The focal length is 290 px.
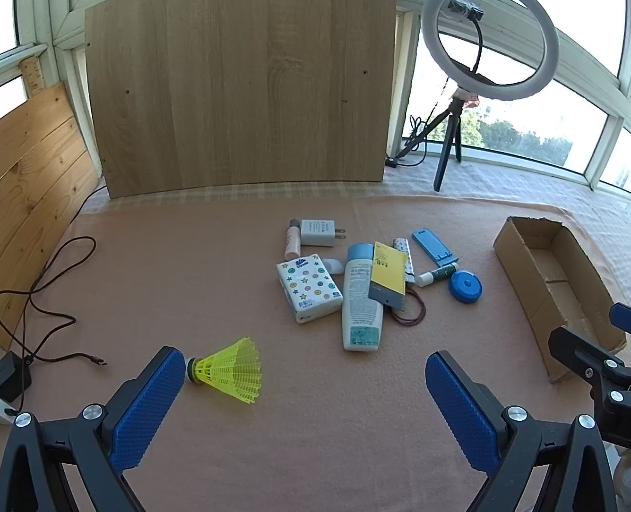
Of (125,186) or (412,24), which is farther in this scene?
(125,186)

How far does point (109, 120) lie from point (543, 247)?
83.6 centimetres

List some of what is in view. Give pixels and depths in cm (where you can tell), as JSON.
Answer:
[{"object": "dark cable", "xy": [33, 291]}, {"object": "yellow-and-grey notebook", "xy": [388, 275], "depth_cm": 34.8}, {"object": "blue round tape measure", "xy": [465, 285], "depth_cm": 35.2}, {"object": "white tube", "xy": [361, 303], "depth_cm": 31.5}, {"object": "open cardboard box", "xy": [555, 287], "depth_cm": 36.7}, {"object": "patterned tissue pack", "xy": [307, 287], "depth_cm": 32.2}]

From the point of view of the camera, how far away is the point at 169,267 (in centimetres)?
36.8

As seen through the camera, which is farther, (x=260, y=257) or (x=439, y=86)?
(x=439, y=86)

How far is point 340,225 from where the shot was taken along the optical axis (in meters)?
0.442

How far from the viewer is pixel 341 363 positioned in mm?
291

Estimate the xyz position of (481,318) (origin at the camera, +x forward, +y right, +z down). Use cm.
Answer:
(33.3, 22.0, 8.0)

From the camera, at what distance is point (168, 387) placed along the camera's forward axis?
8.8 centimetres

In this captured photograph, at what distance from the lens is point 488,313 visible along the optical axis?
1.104ft

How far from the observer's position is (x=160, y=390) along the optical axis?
0.269 feet

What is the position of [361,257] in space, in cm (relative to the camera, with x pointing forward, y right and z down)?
(35.8, 5.7, 0.2)

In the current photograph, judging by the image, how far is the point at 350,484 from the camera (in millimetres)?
202

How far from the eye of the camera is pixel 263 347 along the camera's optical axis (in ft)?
0.981

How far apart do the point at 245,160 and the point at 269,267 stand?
222mm

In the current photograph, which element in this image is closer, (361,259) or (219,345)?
(219,345)

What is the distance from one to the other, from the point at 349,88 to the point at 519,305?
43.4 centimetres

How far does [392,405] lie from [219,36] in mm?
559
